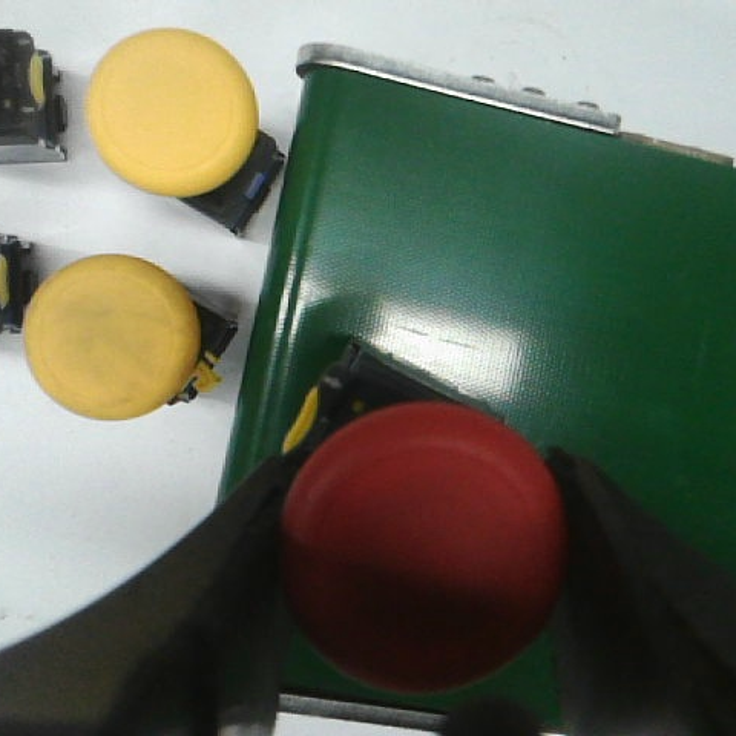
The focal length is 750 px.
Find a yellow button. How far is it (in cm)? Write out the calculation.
Location: (170, 98)
Edge pixels: (88, 113), (256, 113)
Apparent size = 256 - 88 = 168 px
Physical size ~ 3.7 cm
Distance = focal length * physical size / apparent size = 750 * 3.7 / 168 = 16.5 cm
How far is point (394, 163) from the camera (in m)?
0.185
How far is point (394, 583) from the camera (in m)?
0.097
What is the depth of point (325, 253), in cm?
18.4
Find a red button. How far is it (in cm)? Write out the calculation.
Location: (423, 517)
Edge pixels: (425, 404), (425, 690)
Apparent size = 690 - 404 = 286 px
Physical size ~ 3.7 cm
Distance = focal length * physical size / apparent size = 750 * 3.7 / 286 = 9.7 cm
